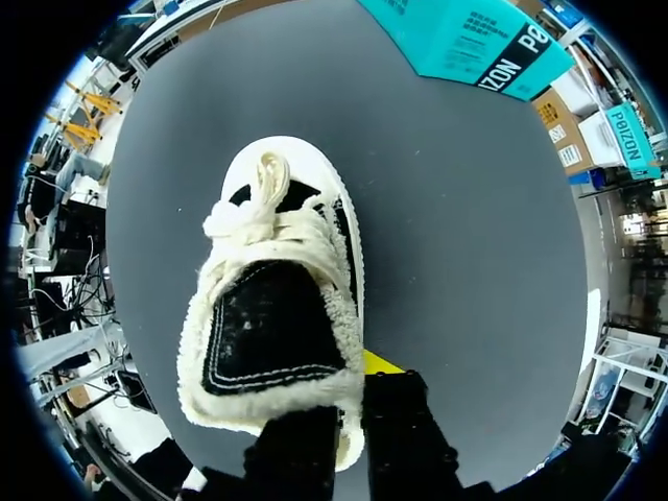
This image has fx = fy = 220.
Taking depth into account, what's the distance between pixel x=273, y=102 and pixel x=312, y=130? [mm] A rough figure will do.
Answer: 61
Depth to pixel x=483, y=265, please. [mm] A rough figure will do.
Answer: 183
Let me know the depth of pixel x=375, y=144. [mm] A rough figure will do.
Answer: 175
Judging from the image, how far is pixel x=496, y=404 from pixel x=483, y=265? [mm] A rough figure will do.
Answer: 181
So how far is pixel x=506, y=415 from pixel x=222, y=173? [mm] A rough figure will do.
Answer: 444
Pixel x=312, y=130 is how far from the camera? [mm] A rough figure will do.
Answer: 171
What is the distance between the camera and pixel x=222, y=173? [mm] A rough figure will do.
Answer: 166
